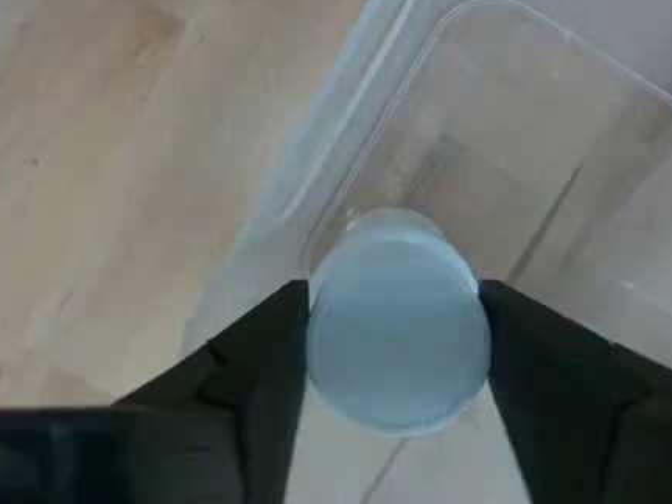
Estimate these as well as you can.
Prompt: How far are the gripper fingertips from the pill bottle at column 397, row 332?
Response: roughly 14 mm

